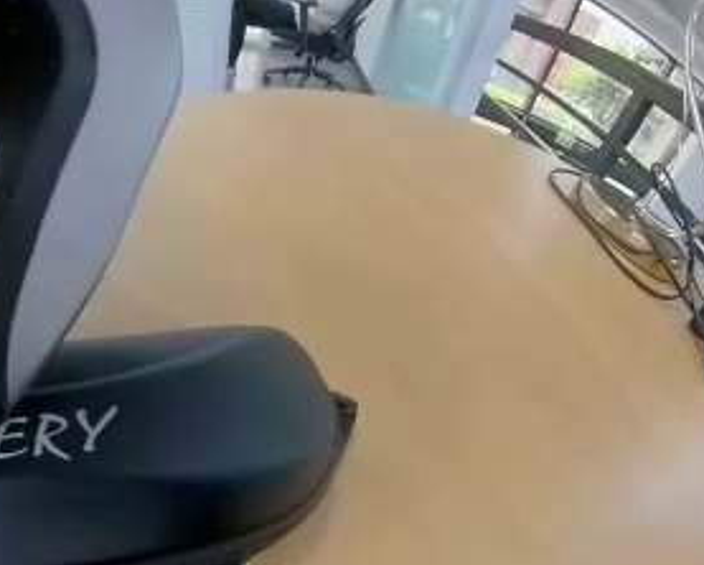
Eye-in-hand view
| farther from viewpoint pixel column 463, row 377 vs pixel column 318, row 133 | pixel column 318, row 133 |
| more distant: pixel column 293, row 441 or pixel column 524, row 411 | pixel column 524, row 411 |
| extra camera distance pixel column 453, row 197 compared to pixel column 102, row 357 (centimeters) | 26.1 |
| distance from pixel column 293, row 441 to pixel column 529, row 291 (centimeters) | 23.3 |
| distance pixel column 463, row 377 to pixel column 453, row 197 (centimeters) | 19.5 |
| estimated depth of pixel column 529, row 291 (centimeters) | 27.1 |
